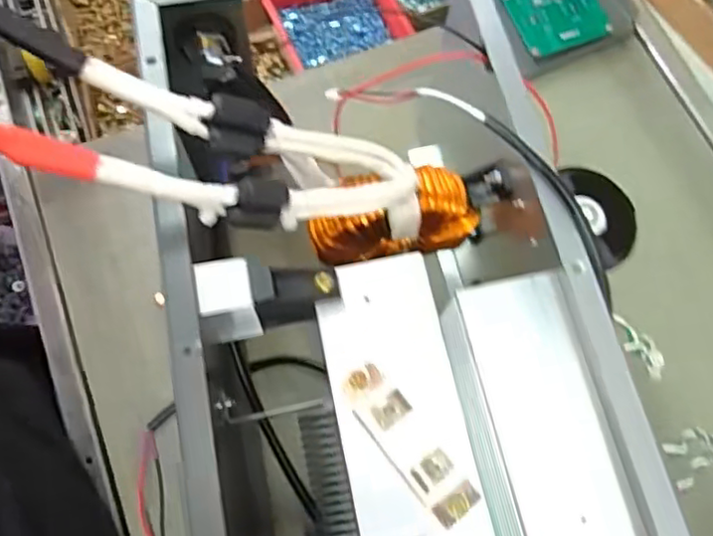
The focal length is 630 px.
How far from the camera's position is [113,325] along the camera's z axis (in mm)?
543

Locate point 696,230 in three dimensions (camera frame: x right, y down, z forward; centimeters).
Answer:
(31.3, -3.5, 57.5)

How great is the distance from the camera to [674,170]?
0.586 metres

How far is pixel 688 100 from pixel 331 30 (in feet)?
1.258

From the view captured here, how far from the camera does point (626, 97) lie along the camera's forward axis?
605 millimetres

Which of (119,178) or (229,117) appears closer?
(119,178)

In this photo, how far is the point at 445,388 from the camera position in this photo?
0.340 meters

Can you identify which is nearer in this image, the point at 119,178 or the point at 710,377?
the point at 119,178

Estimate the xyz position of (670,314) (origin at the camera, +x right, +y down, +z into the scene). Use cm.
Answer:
(28.5, 4.2, 57.0)

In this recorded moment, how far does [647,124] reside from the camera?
1.960ft

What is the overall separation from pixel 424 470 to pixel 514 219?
0.743 ft

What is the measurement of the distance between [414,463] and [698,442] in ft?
0.616

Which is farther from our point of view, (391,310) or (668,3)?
(668,3)

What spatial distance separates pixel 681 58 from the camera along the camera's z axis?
0.612m

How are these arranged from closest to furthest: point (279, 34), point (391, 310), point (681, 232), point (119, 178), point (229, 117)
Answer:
point (119, 178)
point (229, 117)
point (391, 310)
point (681, 232)
point (279, 34)

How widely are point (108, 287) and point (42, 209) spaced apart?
0.323 ft

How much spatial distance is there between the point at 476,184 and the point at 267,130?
16.3 cm

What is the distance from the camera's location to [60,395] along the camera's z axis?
0.530 meters

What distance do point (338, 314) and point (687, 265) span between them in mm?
388

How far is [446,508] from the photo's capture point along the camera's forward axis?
32.1 centimetres

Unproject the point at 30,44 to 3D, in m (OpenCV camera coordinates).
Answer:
(-0.138, -0.095, 0.269)

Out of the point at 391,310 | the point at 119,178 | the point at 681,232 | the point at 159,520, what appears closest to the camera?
the point at 119,178

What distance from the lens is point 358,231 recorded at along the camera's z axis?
0.398 metres
